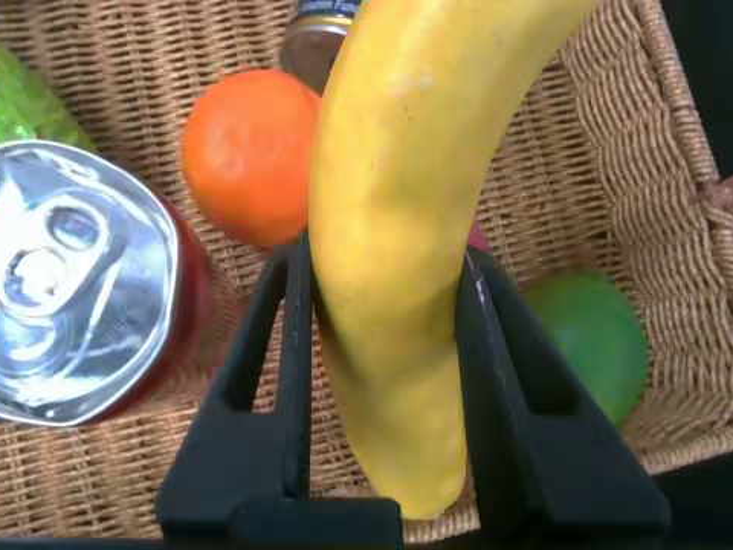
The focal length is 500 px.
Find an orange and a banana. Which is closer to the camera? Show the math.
Orange: pixel (246, 142), depth: about 18.3 cm
Banana: pixel (443, 60), depth: about 8.2 cm
Comparison: 8.2 < 18.3
Closer: banana
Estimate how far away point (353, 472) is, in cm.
24.1
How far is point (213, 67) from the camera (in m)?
0.258
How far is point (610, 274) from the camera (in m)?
0.270
